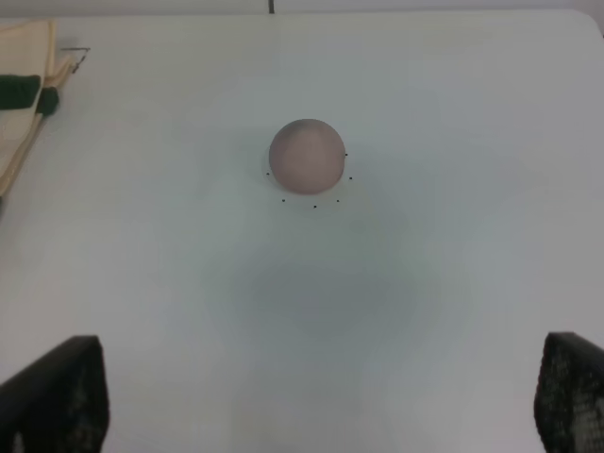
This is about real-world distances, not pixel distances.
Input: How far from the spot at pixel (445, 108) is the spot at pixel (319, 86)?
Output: About 0.131 meters.
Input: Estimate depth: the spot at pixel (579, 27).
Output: About 0.616 meters.
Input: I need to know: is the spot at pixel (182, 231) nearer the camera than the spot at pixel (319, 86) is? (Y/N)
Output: Y.
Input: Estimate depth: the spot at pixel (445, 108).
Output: About 0.555 meters.
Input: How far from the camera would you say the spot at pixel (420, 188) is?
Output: About 0.494 meters.
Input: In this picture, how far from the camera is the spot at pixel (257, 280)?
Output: About 0.448 meters.
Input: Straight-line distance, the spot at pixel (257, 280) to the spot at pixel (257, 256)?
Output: About 0.024 meters.
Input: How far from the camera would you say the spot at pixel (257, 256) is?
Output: About 0.463 meters.
